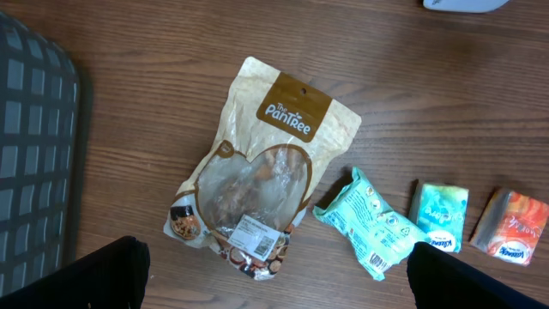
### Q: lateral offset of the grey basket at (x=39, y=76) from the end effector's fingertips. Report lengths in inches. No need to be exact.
left by 8 inches

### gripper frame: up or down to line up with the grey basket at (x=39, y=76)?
up

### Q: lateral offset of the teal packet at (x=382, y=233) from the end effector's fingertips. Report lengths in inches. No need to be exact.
right by 5 inches

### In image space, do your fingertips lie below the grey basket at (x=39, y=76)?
yes

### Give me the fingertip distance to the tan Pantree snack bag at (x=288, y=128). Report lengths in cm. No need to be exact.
roughly 22 centimeters

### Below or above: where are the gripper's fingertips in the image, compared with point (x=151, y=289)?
above

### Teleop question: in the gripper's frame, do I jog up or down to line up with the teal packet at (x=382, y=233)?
down

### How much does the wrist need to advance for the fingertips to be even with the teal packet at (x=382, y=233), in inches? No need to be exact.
roughly 7 inches

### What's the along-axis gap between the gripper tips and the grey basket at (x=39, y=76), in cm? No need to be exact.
roughly 18 centimeters

